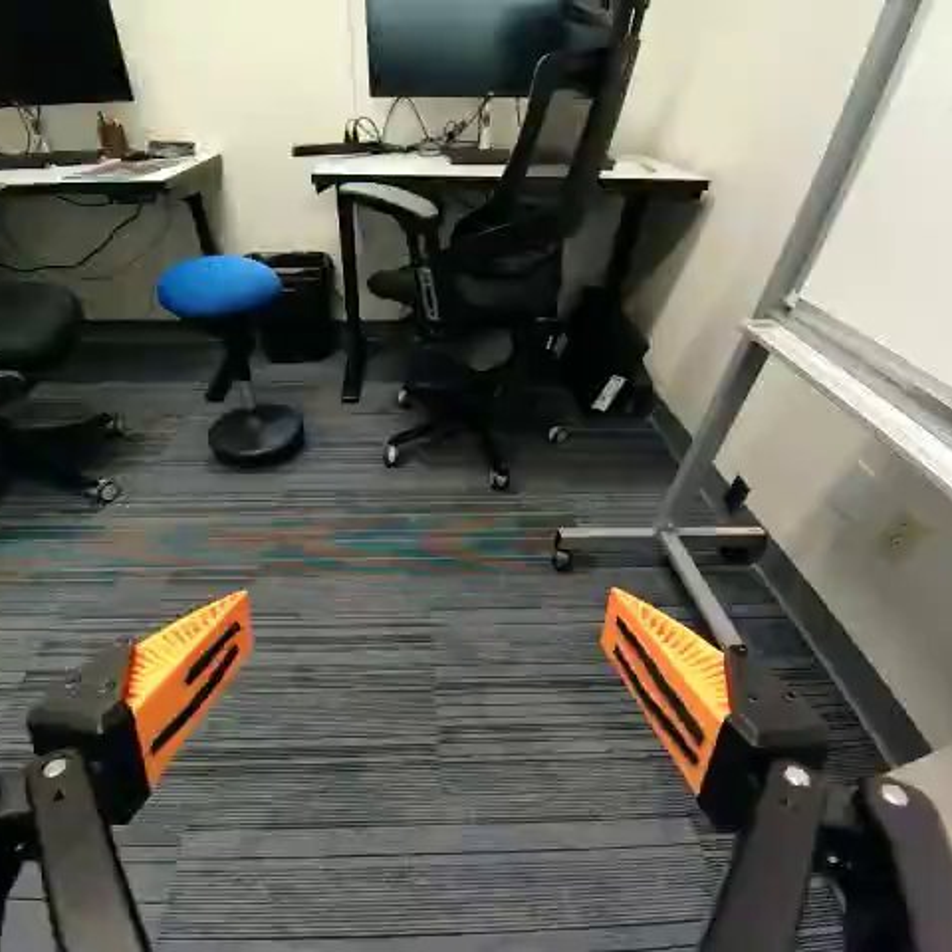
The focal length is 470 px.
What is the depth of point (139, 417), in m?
1.86
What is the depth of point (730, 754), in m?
0.11
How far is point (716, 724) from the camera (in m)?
0.11
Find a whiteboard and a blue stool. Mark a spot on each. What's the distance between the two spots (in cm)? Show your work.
Whiteboard: at (925, 256), depth ≈ 58.0 cm
Blue stool: at (221, 292), depth ≈ 123.4 cm
Gap in the image plane ≈ 118.2 cm
Depth gap = 123.4 - 58.0 = 65.4 cm
Total distance = sqrt(gap in the image plane^2 + depth gap^2) = sqrt(118.2^2 + 65.4^2) = 135.1 cm
